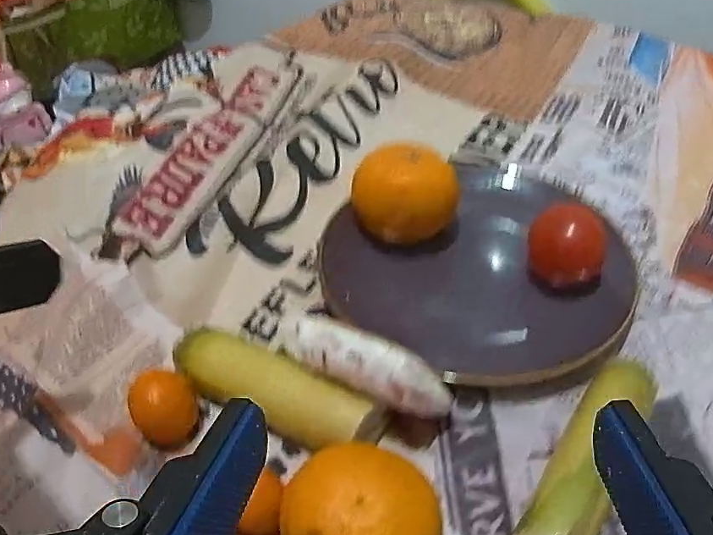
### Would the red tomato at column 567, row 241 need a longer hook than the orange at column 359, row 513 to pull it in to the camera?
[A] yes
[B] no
A

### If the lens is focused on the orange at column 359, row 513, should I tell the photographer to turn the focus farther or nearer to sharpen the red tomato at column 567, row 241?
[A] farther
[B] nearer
A

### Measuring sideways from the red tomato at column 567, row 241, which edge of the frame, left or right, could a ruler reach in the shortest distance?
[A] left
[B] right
B

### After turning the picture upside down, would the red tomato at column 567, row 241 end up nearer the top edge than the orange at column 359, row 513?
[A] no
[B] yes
A

